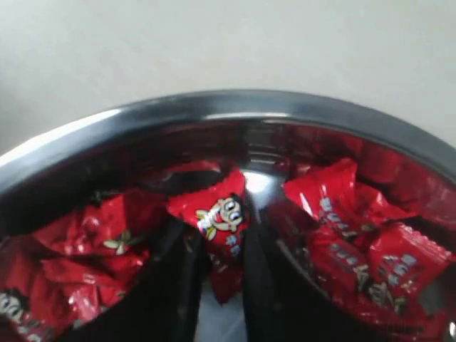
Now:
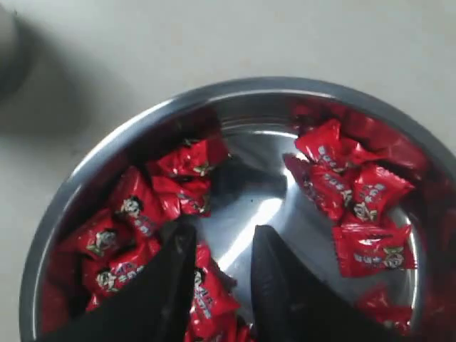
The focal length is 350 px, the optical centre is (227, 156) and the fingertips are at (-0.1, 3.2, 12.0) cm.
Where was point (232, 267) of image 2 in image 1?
out of view
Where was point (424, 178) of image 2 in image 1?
out of view
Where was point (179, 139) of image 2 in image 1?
[89, 190]
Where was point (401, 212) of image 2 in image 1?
[435, 292]
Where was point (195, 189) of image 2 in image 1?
[122, 268]
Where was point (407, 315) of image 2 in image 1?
out of view
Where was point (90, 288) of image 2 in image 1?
out of view
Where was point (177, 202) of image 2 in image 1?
[93, 293]
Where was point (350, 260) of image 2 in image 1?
out of view
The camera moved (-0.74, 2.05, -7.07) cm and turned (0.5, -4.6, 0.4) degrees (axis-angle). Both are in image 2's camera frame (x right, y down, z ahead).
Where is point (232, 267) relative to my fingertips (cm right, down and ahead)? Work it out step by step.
In image 1: out of view, so can't triangulate
Depth by eye: about 20.5 cm
Right of the camera = (x - centre x) * depth / focal length = (232 - 227) * 20.5 / 350 = 0.3 cm
Down from the camera = (y - centre y) * depth / focal length = (267 - 156) * 20.5 / 350 = 6.5 cm
From the fingertips = (right, down, depth) - fingertips = (0.3, 6.5, 20.5) - (-0.1, 3.2, 12.0) = (0.4, 3.3, 8.5) cm
Is that point where the fingertips would close? no
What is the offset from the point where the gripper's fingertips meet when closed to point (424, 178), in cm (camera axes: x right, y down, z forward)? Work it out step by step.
In image 1: out of view, so can't triangulate
Depth by eye: about 18.3 cm
Right of the camera = (x - centre x) * depth / focal length = (424 - 227) * 18.3 / 350 = 10.3 cm
Down from the camera = (y - centre y) * depth / focal length = (178 - 156) * 18.3 / 350 = 1.2 cm
From the fingertips = (right, down, depth) - fingertips = (10.3, 1.2, 18.3) - (-0.1, 3.2, 12.0) = (10.4, -2.0, 6.3) cm
Is that point where the fingertips would close? no
